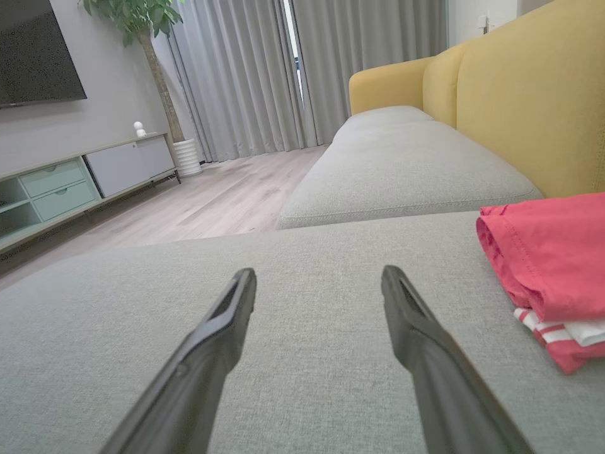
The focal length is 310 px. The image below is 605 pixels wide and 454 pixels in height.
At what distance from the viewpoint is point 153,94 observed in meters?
3.38

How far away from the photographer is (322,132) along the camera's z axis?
3.72m

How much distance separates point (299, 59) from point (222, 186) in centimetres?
180.9

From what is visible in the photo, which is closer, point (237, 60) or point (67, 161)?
point (67, 161)

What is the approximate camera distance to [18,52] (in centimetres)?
206.5

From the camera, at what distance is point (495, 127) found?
890mm

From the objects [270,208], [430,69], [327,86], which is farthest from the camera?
[327,86]

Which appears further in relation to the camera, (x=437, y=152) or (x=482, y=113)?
(x=482, y=113)

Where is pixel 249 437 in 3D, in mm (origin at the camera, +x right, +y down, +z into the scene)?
(-33, 131, 183)

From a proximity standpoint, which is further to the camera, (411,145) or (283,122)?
(283,122)

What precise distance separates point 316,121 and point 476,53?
2672 mm

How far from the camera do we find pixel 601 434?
0.14 m

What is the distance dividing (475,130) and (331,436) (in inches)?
47.53

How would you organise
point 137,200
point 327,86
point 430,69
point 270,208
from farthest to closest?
point 327,86 → point 137,200 → point 430,69 → point 270,208

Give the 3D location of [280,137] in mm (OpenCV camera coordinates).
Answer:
(-267, -1069, 3851)

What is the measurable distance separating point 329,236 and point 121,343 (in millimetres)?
268

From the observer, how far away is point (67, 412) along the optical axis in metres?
0.23

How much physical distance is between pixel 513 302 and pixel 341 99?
363.2cm

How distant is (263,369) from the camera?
224mm

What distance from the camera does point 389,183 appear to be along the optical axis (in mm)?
667

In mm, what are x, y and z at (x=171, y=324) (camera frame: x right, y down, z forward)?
(-128, 95, 299)

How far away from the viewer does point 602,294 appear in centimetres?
17.9

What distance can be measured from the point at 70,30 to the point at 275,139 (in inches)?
81.27
